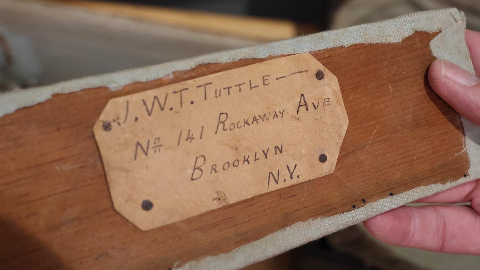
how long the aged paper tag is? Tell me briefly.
About 3.6 inches, I think.
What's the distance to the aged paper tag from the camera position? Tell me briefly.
Maybe 5.3 inches.
